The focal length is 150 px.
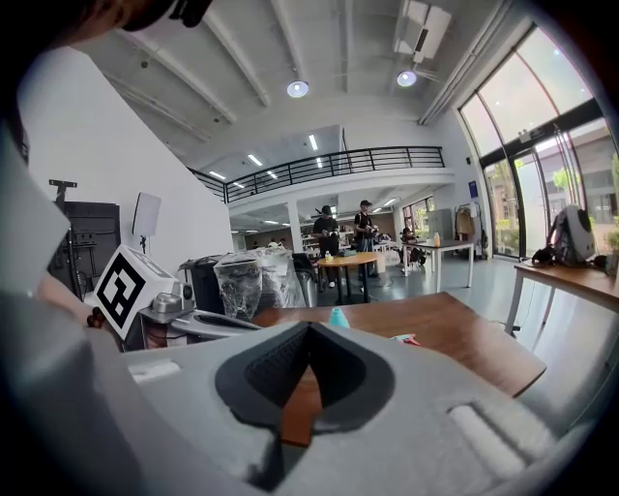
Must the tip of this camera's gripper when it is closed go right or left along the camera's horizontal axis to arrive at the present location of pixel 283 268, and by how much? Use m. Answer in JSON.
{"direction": "left", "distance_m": 0.198}

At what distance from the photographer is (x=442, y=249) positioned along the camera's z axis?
163.6 cm

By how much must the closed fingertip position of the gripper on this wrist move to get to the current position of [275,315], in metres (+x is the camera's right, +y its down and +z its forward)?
(-0.174, 0.280, 0.582)

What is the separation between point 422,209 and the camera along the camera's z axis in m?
5.221

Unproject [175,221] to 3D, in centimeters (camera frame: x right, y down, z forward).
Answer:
(-172.1, -35.3, 144.6)

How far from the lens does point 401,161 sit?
3648mm

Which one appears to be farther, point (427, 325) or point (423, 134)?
point (423, 134)

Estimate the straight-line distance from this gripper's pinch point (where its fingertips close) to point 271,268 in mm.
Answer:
926

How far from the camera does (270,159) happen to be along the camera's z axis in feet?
17.959

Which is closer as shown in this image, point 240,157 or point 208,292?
point 208,292

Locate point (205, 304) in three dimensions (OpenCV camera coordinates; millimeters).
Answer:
(-1089, 572, 1265)

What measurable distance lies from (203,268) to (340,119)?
544.1 cm

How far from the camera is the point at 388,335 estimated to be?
1.371ft

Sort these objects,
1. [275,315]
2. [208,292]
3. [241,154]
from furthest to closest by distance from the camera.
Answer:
[241,154]
[208,292]
[275,315]

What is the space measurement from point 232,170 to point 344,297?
6706mm

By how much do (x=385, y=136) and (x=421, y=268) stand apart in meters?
4.122

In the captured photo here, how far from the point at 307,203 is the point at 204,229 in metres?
3.353

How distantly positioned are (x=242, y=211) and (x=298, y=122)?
3488 millimetres

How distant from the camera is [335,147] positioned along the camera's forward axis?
17.014 ft

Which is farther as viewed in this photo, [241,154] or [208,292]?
[241,154]

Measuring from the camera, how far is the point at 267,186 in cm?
441.0

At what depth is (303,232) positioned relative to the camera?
443.7 cm

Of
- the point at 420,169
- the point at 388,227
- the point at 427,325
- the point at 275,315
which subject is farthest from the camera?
the point at 388,227

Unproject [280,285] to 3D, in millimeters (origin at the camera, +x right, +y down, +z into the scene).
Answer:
(-220, 264, 1039)

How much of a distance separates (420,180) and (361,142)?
6.968 feet

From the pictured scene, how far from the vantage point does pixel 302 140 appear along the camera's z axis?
475.6 cm

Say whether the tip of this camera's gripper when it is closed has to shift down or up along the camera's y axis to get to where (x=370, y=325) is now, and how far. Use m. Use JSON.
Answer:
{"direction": "down", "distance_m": 0.236}
